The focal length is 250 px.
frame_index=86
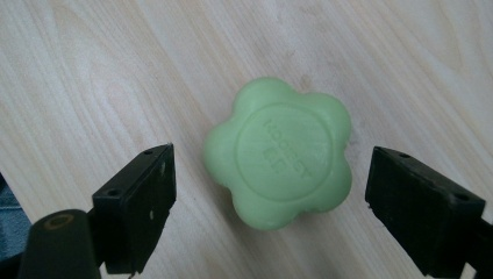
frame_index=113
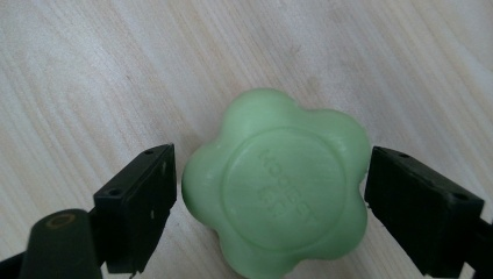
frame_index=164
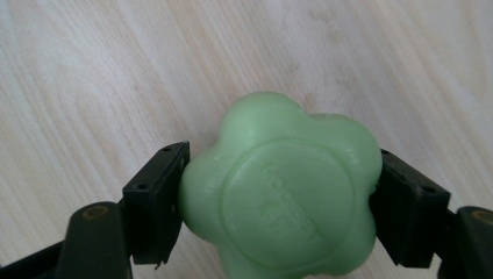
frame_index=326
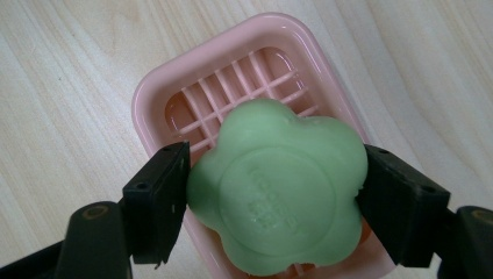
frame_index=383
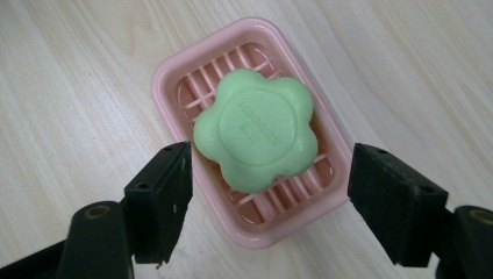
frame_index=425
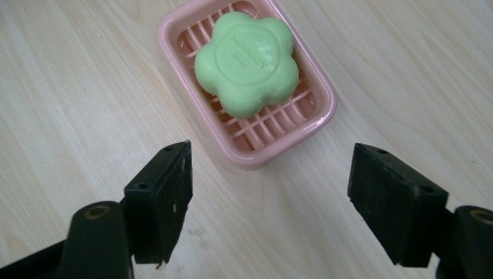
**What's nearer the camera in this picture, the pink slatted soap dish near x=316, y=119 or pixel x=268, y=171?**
The pink slatted soap dish near x=316, y=119.

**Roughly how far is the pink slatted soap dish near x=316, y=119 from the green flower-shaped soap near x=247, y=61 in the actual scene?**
58 mm.

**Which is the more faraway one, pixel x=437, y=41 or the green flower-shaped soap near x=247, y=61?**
Pixel x=437, y=41.

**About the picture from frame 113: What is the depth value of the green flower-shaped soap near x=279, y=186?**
77 mm.

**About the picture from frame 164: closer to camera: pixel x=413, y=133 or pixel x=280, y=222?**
Pixel x=280, y=222.

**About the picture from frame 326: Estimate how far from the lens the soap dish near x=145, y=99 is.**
107 mm.

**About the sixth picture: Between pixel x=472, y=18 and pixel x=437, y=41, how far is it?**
36 mm.

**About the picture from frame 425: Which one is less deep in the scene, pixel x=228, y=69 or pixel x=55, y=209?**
Pixel x=228, y=69.

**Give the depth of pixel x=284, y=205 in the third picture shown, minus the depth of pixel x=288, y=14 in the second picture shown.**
-48 mm.

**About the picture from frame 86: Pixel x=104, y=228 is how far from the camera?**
62 mm.

